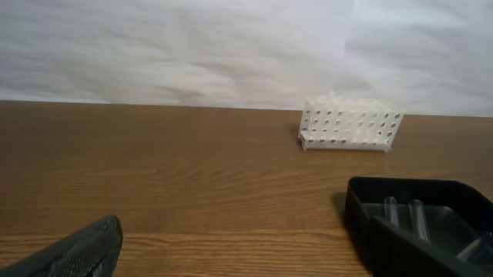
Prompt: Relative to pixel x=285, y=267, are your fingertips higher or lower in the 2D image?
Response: higher

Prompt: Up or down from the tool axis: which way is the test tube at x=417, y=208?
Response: down

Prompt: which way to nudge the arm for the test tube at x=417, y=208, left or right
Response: right

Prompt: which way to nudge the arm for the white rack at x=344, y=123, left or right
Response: right

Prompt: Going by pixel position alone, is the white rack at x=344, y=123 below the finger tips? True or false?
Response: false

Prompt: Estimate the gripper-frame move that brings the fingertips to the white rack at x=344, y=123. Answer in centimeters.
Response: 17.2 to the right, then 11.1 down, then 37.8 forward

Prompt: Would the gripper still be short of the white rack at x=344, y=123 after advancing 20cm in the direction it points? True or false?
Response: true

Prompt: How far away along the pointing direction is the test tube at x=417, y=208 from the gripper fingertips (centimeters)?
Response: 22.4

